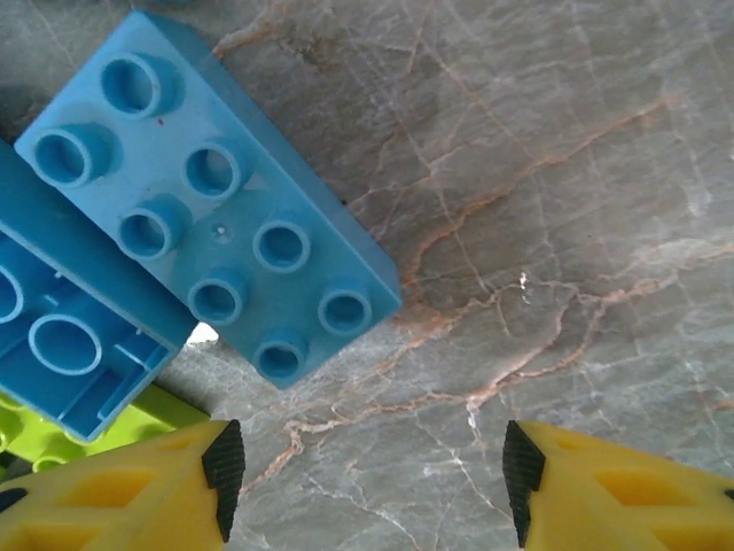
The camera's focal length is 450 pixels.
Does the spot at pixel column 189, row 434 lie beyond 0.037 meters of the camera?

yes

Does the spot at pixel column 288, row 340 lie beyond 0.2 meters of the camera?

no

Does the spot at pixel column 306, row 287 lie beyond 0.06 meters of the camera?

yes

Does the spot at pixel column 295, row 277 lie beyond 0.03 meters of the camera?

yes

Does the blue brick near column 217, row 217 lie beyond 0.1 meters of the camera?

no

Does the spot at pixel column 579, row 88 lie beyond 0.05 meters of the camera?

yes

